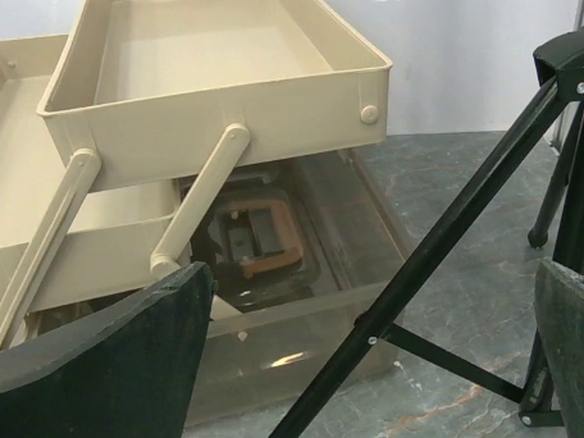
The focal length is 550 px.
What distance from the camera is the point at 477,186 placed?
233 mm

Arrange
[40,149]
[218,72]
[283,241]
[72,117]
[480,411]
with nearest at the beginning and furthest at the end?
[72,117] < [480,411] < [218,72] < [40,149] < [283,241]

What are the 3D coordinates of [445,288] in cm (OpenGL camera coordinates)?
(13.4, -6.1, -47.1)

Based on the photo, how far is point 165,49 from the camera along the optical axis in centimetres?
45.2

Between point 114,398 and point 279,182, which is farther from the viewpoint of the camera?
point 279,182

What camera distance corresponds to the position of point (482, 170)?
0.765ft

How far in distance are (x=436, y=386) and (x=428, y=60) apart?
42.2 centimetres

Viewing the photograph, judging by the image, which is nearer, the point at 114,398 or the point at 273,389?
the point at 114,398

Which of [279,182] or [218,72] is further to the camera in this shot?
[279,182]

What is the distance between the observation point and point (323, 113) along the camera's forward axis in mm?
284

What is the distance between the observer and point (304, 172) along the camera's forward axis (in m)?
0.644

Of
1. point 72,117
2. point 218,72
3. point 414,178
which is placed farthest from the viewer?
point 414,178

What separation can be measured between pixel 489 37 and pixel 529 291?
0.339m

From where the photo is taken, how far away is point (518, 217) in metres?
0.544

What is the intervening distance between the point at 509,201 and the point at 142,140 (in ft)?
1.376

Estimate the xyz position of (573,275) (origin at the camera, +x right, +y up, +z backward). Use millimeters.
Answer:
(65, -13, -120)

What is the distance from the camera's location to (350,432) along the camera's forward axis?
0.371m

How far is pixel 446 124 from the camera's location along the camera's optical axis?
27.83 inches

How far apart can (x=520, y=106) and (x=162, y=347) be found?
26.41 inches

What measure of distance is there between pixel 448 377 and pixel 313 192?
27.5 centimetres

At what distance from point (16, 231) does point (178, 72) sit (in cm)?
14.9

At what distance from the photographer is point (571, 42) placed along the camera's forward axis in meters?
0.207

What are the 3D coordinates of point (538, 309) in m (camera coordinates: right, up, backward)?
(0.065, -0.024, -0.139)
